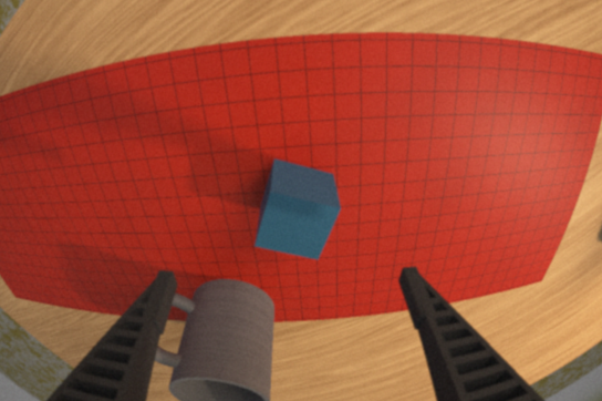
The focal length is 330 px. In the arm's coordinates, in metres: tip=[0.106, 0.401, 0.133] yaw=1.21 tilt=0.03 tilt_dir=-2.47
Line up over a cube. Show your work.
Cube: at (297, 209)
Where the gripper would land: (288, 229)
Error right in the picture: about 0.004 m
Error up in the picture: about 0.012 m
Picture right, in the arm's axes = (cos(yaw), sin(yaw)) = (cos(1.21), sin(1.21)) = (0.353, 0.936)
Picture up, in the arm's axes = (-sin(yaw), cos(yaw)) = (-0.936, 0.353)
Move = error right * picture right + error up * picture up = 0.004 * (0.353, 0.936) + 0.012 * (-0.936, 0.353) = (-0.010, 0.008) m
Target = tip + move = (0.106, 0.401) + (-0.010, 0.008) = (0.096, 0.409) m
Length of the move = sqrt((-0.010)^2 + 0.008^2) = 0.013 m
Lined up before the move (within 0.02 m)? 0.013 < 0.02, so yes
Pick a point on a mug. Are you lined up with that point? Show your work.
Mug: at (224, 349)
Where the gripper would land: (288, 229)
Error right in the picture: about -0.040 m
Error up in the picture: about -0.075 m
Picture right, in the arm's axes = (cos(yaw), sin(yaw)) = (cos(1.21), sin(1.21)) = (0.353, 0.936)
Picture up, in the arm's axes = (-sin(yaw), cos(yaw)) = (-0.936, 0.353)
Move = error right * picture right + error up * picture up = -0.040 * (0.353, 0.936) + (-0.075) * (-0.936, 0.353) = (0.056, -0.064) m
Target = tip + move = (0.106, 0.401) + (0.056, -0.064) = (0.162, 0.337) m
Length of the move = sqrt(0.056^2 + (-0.064)^2) = 0.085 m
Lined up (within 0.02 m)? 0.085 >= 0.02, so no
